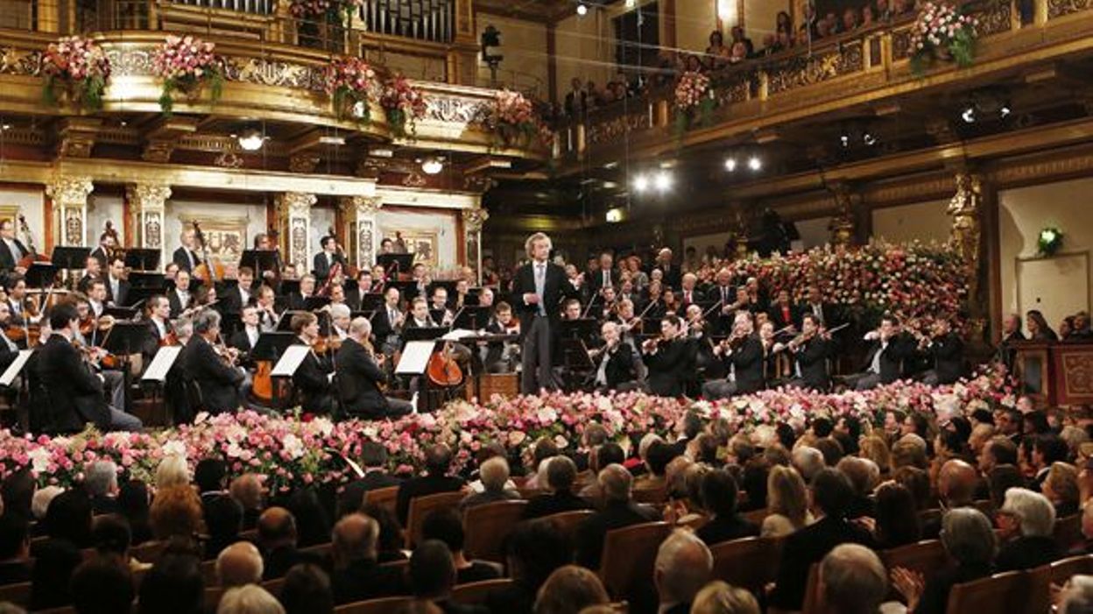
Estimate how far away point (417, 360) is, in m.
9.992
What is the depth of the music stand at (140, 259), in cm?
1297.7
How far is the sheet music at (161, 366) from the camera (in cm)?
920.3
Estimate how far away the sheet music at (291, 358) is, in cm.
932.8
